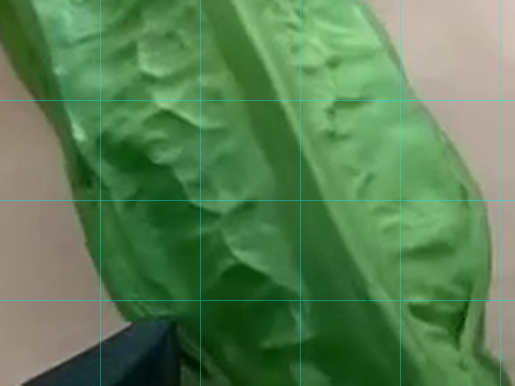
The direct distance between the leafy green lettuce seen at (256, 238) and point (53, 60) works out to 0.042 m.
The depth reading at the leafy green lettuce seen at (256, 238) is 0.109 m.
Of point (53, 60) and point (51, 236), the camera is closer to point (53, 60).
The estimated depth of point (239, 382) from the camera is 0.109 m.
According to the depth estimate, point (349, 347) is 0.103 m from the camera.
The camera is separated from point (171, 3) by 0.121 m.
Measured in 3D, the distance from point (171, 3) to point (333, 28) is 0.024 m.
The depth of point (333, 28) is 0.123 m.
